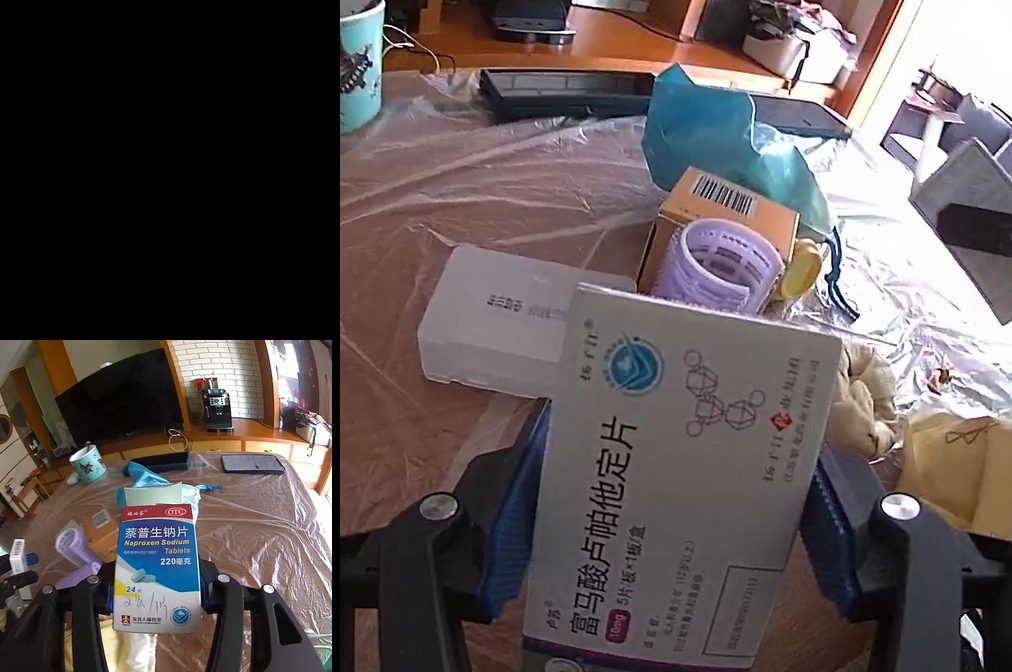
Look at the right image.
(1) Pixel [966, 381] is how far from the camera? Reply in plain English.
Solution: I'd estimate 27.9 centimetres.
(2) How far from the camera would you say the yellow cap located at [807, 271] is? Reply in plain English.
Solution: 26.3 centimetres from the camera.
(3) Please compare the white plastic case located at [500, 332] and the blue drawstring bag located at [721, 136] and say which is nearer to the camera. Reply in plain English.
Solution: The white plastic case.
(4) Please give distance of the blue drawstring bag located at [721, 136] from the beige wad located at [868, 397]. Reply in plain English.
Solution: The distance is about 15.2 centimetres.
